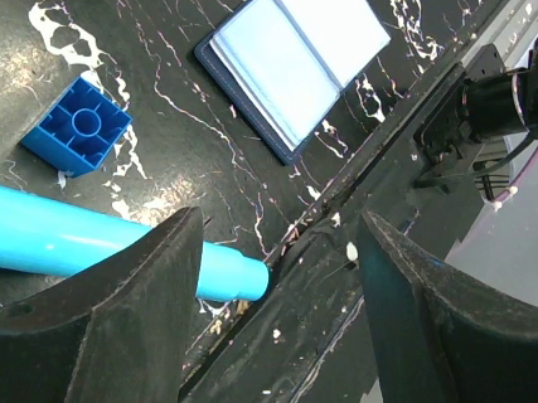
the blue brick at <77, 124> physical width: 3.2 cm
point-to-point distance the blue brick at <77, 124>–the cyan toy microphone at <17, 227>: 5.4 cm
